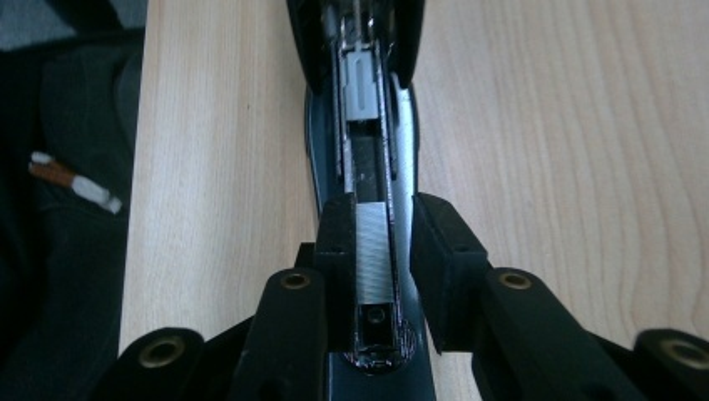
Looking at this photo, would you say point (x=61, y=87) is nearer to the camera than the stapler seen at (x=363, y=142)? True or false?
False
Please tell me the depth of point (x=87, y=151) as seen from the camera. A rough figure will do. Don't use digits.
Twenty-seven centimetres
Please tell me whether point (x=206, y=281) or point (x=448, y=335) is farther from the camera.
Point (x=206, y=281)
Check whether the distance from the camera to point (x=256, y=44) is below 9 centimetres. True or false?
False
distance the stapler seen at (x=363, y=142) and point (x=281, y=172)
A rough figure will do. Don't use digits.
Six centimetres
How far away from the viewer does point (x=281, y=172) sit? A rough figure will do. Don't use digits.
Eighteen centimetres
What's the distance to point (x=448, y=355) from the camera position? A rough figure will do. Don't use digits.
Sixteen centimetres
